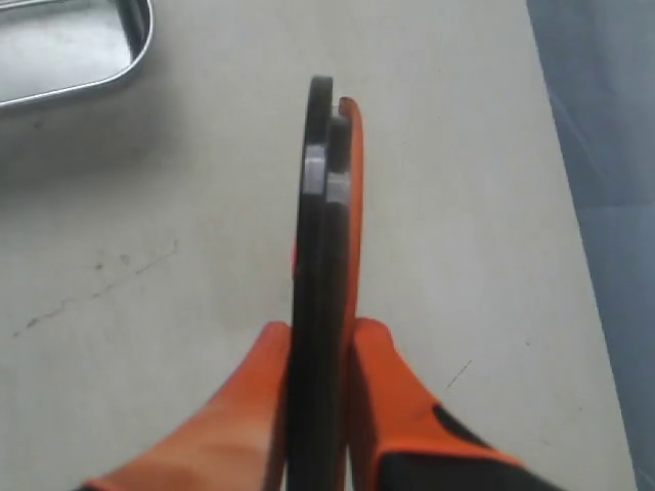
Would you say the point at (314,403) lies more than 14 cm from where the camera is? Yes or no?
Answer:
no
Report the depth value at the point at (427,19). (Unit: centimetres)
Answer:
39.8 cm, roughly.
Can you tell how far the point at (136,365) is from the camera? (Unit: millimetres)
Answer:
Its depth is about 316 mm.
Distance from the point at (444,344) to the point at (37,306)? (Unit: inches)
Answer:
Around 10.9 in.
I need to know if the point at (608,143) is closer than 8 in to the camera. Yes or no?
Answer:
no
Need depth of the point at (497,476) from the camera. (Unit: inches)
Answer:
2.4 in from the camera.
